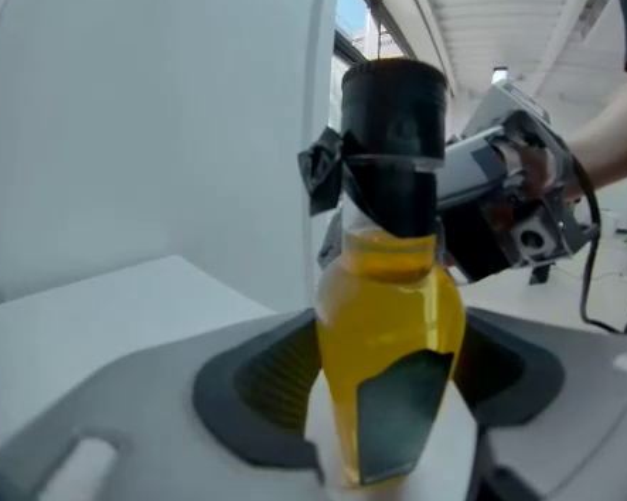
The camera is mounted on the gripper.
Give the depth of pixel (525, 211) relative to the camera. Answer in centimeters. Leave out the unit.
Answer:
9.7
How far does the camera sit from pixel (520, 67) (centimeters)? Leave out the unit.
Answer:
133.8
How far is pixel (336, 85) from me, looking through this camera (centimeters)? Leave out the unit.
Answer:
109.0
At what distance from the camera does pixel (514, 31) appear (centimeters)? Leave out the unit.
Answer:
84.2
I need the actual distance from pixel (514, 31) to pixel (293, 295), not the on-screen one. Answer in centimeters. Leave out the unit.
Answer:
333.1
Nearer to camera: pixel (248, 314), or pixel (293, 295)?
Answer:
pixel (248, 314)
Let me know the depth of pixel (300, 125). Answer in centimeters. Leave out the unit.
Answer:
64.5
